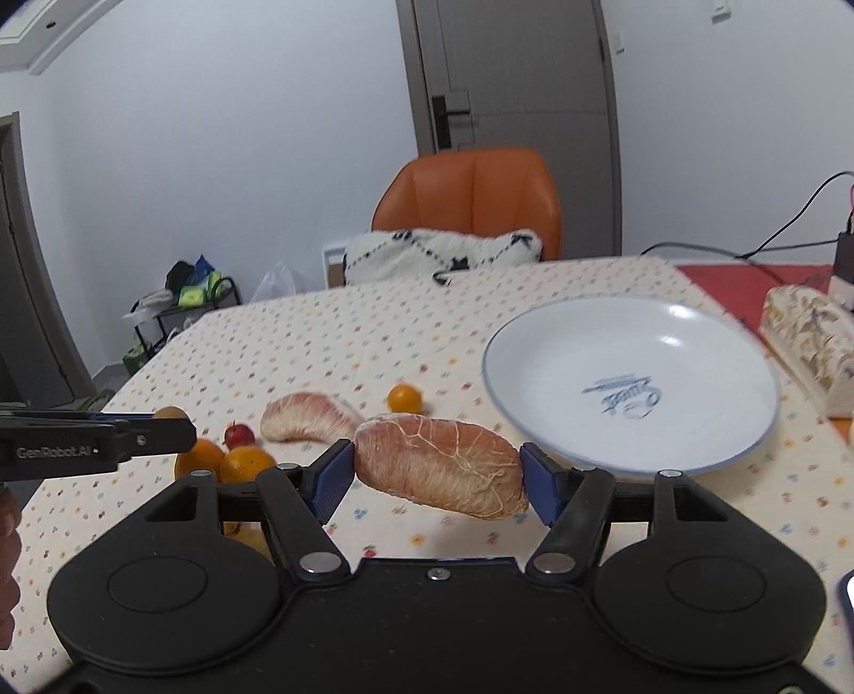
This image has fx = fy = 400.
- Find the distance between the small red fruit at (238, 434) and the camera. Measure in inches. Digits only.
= 10.3
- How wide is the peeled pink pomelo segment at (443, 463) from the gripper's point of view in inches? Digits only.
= 1.2
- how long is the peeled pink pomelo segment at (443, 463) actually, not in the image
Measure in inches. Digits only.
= 2.2
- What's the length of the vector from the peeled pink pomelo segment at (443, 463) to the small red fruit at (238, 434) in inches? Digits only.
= 8.0
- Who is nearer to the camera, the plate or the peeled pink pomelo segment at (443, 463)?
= peeled pink pomelo segment
